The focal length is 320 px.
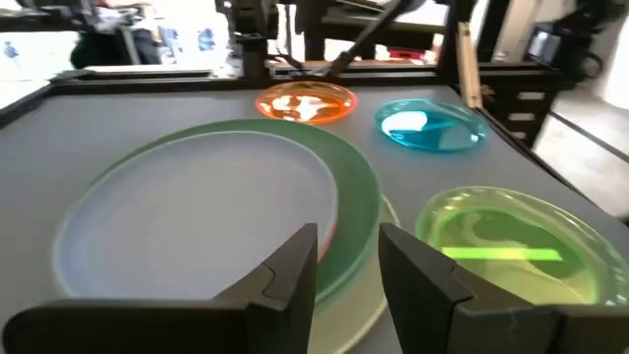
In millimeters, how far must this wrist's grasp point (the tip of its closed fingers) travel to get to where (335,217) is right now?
111

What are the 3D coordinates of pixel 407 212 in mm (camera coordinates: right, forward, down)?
(89, 316, 32)

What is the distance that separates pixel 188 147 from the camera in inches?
11.90

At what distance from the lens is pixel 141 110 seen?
0.510 m

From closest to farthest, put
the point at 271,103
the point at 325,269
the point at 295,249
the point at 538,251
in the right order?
the point at 295,249 < the point at 325,269 < the point at 538,251 < the point at 271,103

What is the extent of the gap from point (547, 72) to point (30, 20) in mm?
2074

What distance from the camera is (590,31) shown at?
1.846 ft

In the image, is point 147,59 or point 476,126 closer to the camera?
point 476,126

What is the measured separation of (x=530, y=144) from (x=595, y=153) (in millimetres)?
1687

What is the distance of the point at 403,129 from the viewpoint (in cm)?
45.2

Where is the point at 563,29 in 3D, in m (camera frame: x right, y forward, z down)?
(0.454, 0.580, -0.277)

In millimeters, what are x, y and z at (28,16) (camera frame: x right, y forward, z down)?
(-1351, 1481, -769)

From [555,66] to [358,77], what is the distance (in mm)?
392

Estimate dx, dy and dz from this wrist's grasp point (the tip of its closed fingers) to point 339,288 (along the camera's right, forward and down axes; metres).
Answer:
(0.003, 0.085, 0.047)

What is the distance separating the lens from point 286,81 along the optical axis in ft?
1.912

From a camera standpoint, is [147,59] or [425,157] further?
[147,59]

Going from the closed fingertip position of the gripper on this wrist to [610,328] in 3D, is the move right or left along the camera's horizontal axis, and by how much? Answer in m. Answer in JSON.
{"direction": "right", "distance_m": 0.023}

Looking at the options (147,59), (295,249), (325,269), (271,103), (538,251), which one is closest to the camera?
(295,249)

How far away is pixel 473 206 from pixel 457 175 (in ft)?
0.187

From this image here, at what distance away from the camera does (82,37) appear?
6.049ft

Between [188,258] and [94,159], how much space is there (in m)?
0.265

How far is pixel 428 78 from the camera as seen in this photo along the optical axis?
59.9 cm

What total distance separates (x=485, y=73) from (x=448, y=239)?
459 millimetres

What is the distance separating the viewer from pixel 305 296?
7.5 centimetres

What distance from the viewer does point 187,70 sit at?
24.22 inches

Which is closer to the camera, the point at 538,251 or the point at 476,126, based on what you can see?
the point at 538,251

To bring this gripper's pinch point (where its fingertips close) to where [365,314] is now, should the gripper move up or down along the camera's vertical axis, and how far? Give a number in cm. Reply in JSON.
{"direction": "down", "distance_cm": 7.2}
